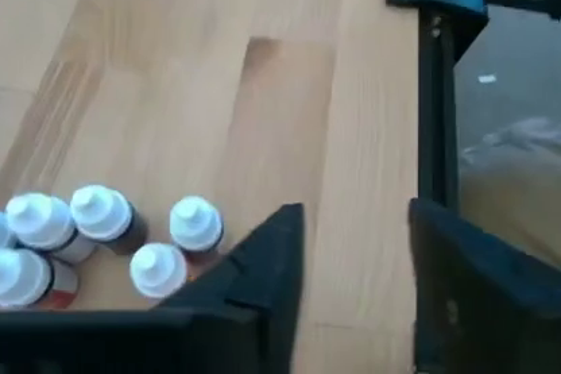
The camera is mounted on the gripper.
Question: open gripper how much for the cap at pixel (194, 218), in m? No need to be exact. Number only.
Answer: 0.02

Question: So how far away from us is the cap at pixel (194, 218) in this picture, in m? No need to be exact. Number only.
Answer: 0.14

